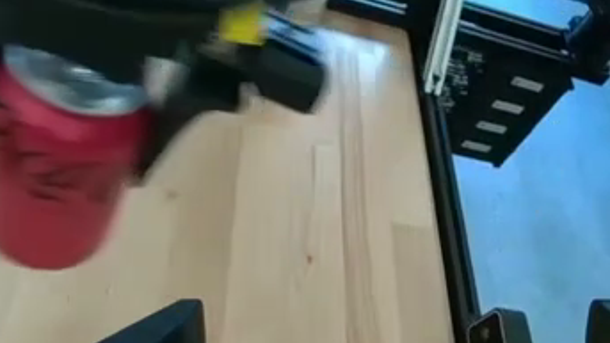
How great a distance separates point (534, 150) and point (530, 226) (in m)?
0.366

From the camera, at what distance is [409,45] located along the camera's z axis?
700mm

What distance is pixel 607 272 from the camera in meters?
1.728

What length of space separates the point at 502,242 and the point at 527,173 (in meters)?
0.349

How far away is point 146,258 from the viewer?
429mm

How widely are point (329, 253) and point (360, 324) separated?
6.6 centimetres

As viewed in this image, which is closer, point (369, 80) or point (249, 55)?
point (249, 55)

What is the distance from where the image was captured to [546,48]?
751 mm

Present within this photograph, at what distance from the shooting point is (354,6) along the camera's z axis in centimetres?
69.9

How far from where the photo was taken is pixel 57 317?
38.4cm

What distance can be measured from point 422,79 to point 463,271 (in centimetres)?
25.2

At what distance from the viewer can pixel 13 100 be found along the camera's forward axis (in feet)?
0.671

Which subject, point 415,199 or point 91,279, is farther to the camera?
point 415,199

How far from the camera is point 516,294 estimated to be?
1.571 m

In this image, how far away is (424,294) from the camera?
0.480 metres

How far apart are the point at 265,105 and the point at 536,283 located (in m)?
1.328

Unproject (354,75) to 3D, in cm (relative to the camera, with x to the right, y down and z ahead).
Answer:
(5.5, -10.3, 63.5)

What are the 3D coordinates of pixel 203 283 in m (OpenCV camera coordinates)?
(-0.075, 0.084, 0.429)

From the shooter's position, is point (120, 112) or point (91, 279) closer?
point (120, 112)

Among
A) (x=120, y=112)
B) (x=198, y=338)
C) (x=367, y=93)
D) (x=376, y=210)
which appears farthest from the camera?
(x=367, y=93)

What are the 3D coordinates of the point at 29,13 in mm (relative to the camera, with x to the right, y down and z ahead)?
(-78, -44, 171)

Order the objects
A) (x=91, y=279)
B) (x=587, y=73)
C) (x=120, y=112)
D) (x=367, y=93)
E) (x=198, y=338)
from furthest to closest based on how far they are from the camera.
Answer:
(x=587, y=73) > (x=367, y=93) > (x=91, y=279) > (x=120, y=112) > (x=198, y=338)

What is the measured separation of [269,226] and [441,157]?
0.688 ft
